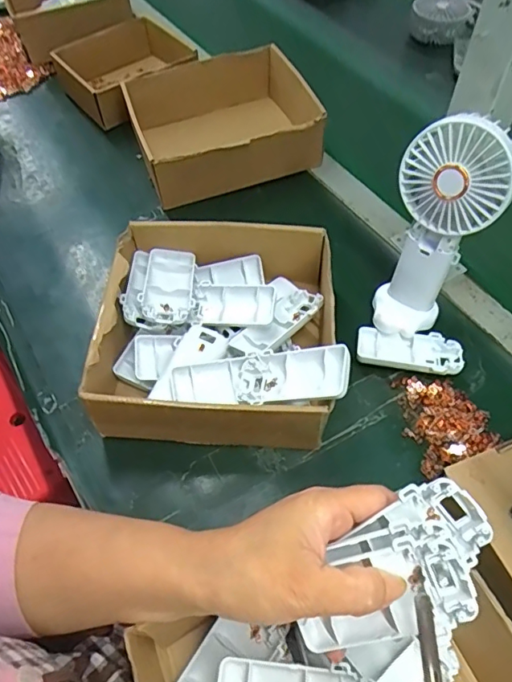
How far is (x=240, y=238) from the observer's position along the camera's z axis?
1.646ft

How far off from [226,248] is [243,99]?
338mm

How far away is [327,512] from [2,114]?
2.436ft

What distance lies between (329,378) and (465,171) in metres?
0.189

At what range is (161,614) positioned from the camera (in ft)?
0.964

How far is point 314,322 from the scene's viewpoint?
0.500 meters

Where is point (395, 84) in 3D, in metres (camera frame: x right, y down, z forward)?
(0.235, -0.431, 0.881)

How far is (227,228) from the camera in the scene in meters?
0.495

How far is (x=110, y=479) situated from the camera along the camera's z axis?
43.8cm

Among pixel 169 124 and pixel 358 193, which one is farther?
pixel 169 124

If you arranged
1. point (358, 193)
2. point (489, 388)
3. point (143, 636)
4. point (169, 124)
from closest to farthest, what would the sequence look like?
point (143, 636)
point (489, 388)
point (358, 193)
point (169, 124)

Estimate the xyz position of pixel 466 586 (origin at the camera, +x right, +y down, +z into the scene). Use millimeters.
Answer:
(107, 124, 254)

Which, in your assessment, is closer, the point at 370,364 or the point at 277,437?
the point at 277,437

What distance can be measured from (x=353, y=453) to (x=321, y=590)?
19.6 cm

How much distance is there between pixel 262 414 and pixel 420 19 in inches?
29.12

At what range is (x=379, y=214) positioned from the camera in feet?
1.968

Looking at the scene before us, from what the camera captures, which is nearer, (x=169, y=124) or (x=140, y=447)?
(x=140, y=447)

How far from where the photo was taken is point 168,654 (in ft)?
1.138

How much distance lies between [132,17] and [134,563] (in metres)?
0.761

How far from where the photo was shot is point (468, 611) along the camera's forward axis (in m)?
0.247

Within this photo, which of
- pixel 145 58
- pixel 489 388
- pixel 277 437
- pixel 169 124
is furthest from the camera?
pixel 145 58

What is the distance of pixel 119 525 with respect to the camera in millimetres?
311

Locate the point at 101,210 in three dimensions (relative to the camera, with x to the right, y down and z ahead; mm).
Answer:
(-182, -154, 606)
